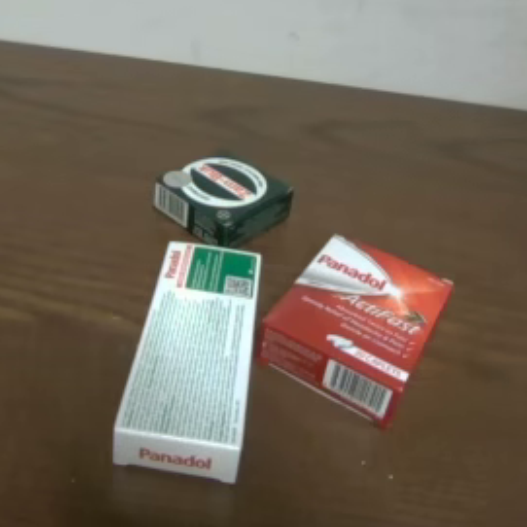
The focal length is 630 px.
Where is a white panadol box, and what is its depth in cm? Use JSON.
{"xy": [183, 403], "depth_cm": 25.7}
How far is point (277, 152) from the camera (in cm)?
48.7
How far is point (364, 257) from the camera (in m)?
0.34
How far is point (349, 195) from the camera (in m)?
0.45
